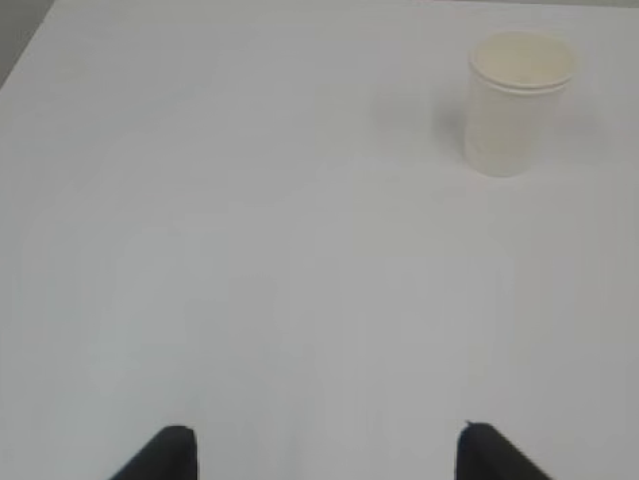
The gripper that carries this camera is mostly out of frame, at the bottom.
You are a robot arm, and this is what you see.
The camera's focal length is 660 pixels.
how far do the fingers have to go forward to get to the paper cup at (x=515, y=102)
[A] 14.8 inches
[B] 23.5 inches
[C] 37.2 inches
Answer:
A
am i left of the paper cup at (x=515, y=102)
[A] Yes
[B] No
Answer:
A
